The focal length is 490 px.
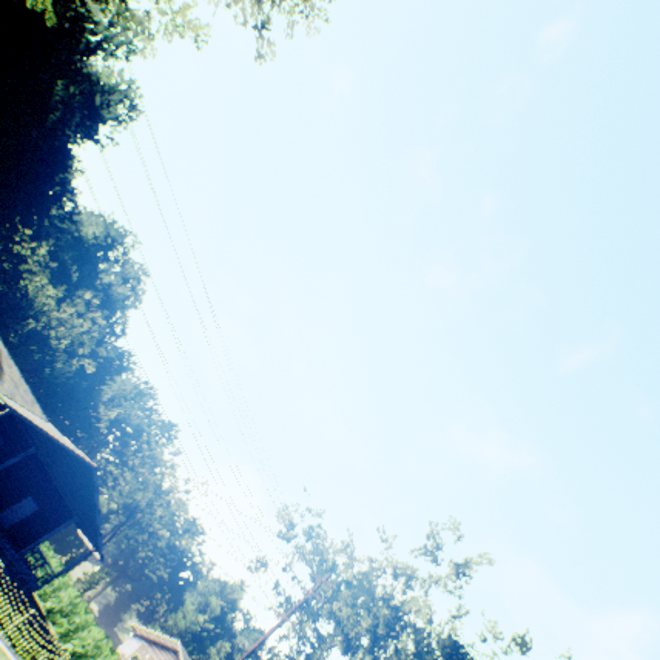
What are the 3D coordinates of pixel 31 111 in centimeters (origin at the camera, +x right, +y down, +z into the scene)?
(-2502, -1771, 4238)

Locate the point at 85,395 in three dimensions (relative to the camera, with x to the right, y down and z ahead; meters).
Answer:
(-39.02, 10.94, 75.67)

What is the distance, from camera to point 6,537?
26.9 metres

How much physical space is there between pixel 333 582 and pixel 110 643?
1491 centimetres

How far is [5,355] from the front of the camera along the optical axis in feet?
105

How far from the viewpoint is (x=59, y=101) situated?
150 ft

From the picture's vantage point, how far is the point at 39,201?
196 feet

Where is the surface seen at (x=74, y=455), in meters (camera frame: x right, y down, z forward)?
(-14.67, 7.35, 26.81)

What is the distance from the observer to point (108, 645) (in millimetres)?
28520

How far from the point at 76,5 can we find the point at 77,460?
4661cm

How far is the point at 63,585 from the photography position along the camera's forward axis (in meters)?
34.7

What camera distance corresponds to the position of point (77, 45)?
49675 millimetres

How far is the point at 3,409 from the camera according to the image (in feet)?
93.7

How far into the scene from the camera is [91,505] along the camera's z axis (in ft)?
90.5
